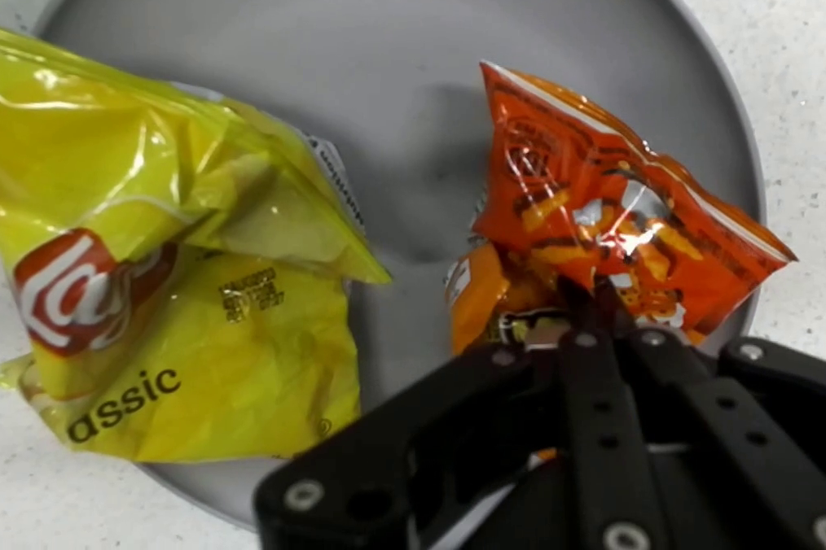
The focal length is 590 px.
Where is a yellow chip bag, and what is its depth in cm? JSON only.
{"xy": [261, 355], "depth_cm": 18.7}
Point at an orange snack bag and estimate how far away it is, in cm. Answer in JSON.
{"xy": [634, 209], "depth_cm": 15.2}
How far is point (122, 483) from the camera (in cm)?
26.9
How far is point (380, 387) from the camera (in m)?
0.245
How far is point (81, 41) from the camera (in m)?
0.191
